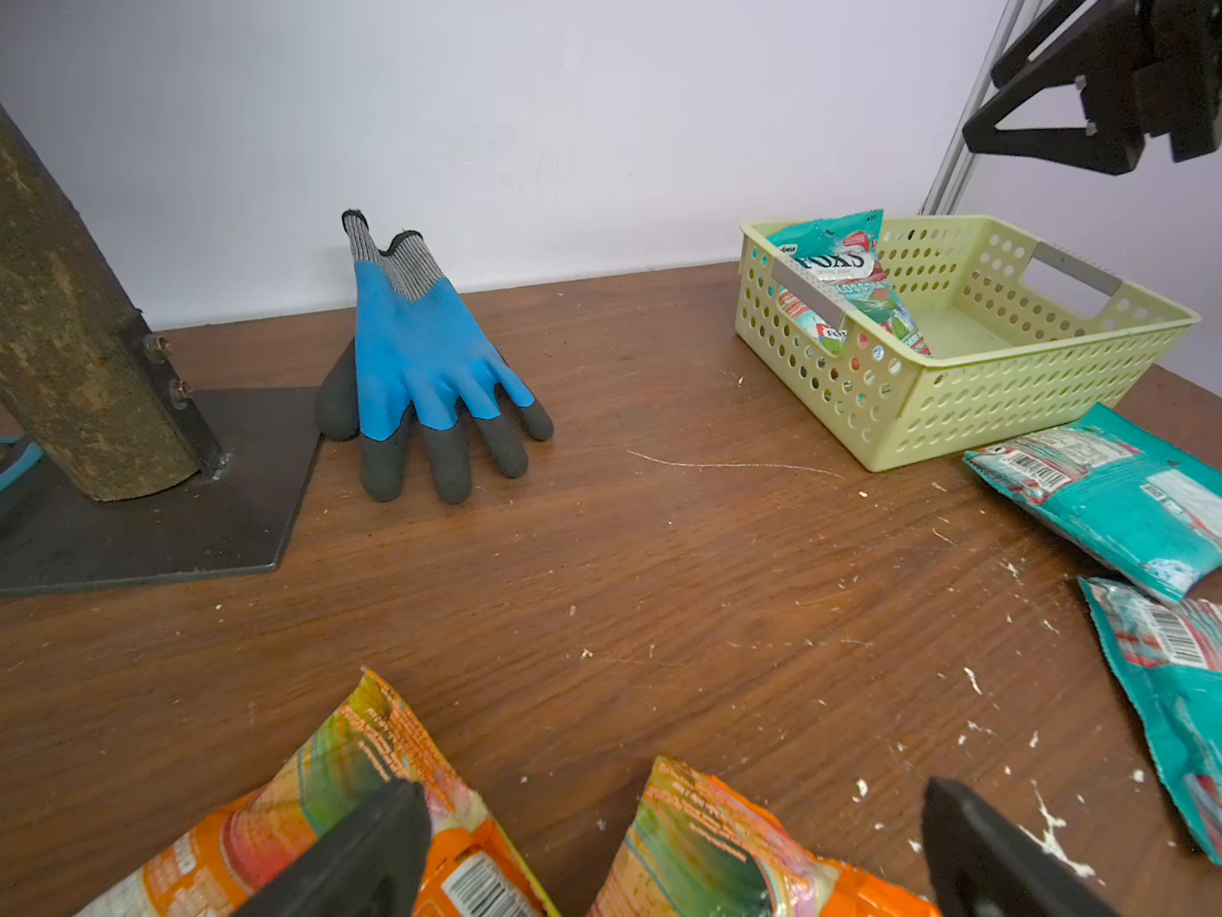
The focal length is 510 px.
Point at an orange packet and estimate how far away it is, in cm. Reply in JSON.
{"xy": [369, 746], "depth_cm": 18.2}
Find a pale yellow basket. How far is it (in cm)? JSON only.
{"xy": [1026, 364], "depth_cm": 31.9}
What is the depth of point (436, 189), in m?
0.428
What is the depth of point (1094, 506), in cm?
30.6
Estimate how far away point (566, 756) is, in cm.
20.4
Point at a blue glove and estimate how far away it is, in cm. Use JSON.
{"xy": [419, 364], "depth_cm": 32.3}
